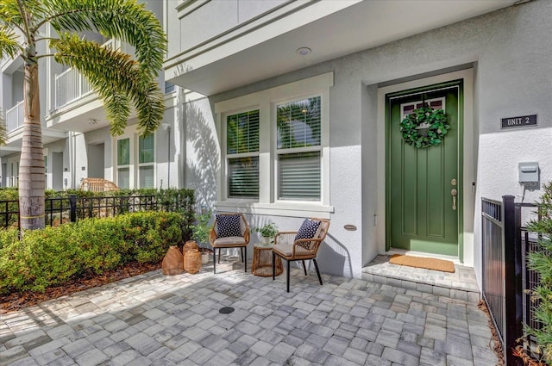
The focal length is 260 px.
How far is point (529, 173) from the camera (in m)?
2.787
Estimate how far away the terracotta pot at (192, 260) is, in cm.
437.1
